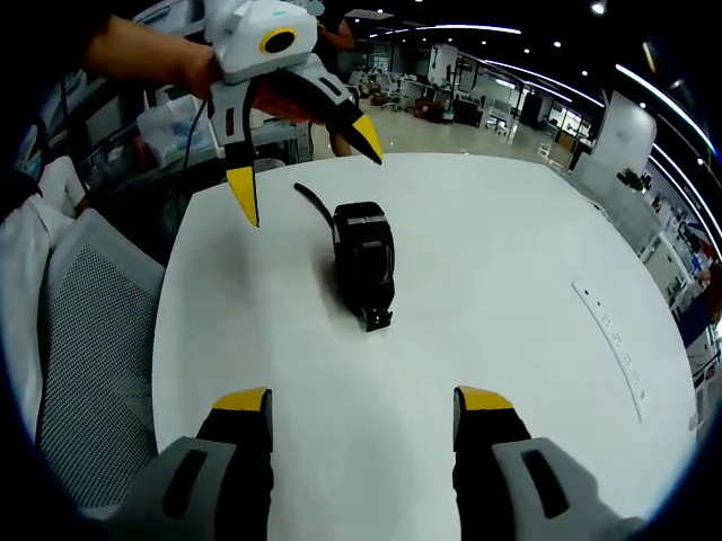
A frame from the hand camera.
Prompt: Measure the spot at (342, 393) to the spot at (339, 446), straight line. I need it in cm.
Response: about 4.7 cm

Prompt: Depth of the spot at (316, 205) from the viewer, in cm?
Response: about 35.0 cm

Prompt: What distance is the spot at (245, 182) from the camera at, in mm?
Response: about 157 mm

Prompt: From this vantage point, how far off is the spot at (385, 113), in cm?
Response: about 376.6 cm

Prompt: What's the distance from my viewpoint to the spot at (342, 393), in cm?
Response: about 18.3 cm

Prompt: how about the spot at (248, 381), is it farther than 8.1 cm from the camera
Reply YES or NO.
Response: YES

